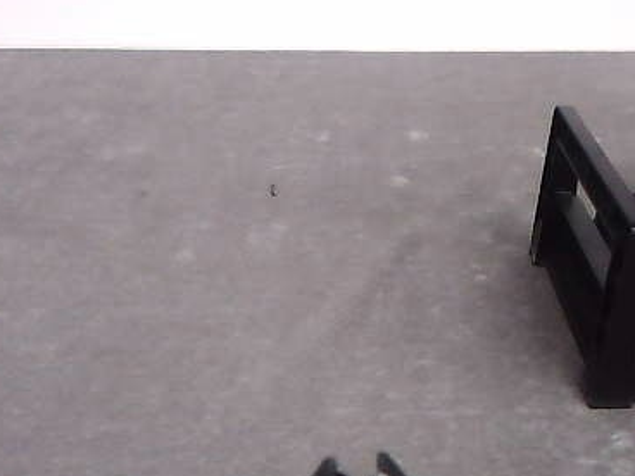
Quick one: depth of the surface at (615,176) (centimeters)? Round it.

roughly 30cm

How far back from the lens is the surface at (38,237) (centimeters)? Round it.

roughly 42cm

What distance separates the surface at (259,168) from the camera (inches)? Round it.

roughly 20in

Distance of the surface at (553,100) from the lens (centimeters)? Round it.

roughly 60cm

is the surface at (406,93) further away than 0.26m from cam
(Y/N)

Y

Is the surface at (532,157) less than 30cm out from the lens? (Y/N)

N

